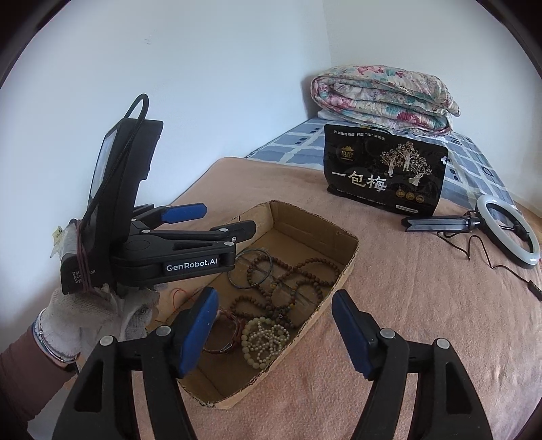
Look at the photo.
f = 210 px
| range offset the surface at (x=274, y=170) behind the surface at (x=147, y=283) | 0.415 metres |
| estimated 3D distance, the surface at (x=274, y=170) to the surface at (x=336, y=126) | 0.224 metres |
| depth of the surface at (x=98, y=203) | 0.084 metres |
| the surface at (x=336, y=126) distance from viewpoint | 0.329 metres |
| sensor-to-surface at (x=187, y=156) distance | 0.500 metres |
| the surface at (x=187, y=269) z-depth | 0.122 metres |
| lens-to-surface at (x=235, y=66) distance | 0.496 metres |
